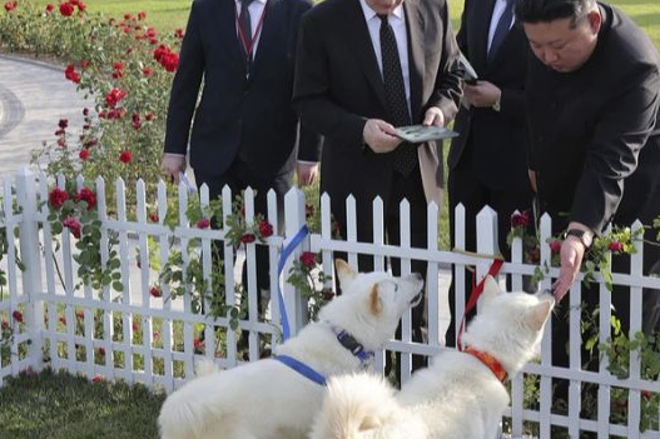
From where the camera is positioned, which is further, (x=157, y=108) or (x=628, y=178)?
(x=157, y=108)

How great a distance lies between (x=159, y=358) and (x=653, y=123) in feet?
9.12

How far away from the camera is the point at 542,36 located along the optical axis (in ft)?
12.2

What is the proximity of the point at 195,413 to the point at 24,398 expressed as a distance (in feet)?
6.17

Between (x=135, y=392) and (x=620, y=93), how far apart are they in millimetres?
2707

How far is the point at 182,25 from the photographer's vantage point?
22628 millimetres

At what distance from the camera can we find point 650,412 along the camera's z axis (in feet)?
14.4

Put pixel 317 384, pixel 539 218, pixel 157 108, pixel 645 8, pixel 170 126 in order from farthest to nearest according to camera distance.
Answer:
pixel 645 8, pixel 157 108, pixel 170 126, pixel 539 218, pixel 317 384

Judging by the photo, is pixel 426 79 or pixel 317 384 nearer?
pixel 317 384

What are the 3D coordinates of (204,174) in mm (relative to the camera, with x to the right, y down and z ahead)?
(-607, -219, 5267)

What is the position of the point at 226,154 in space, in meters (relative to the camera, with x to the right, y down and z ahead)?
(-0.50, -0.31, 5.20)

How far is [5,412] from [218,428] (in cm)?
178

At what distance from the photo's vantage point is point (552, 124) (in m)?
4.09

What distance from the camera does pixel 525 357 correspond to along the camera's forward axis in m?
3.69

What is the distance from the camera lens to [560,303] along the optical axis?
454 cm

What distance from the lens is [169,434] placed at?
365 cm

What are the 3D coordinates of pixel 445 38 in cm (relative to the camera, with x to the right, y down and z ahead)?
(52, -82, 487)

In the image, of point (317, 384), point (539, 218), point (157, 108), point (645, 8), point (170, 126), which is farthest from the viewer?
point (645, 8)

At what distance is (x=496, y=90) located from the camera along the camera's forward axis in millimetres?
4729

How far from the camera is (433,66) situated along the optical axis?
4.82 meters

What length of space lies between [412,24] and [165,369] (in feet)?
6.58

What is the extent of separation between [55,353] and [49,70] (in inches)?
486
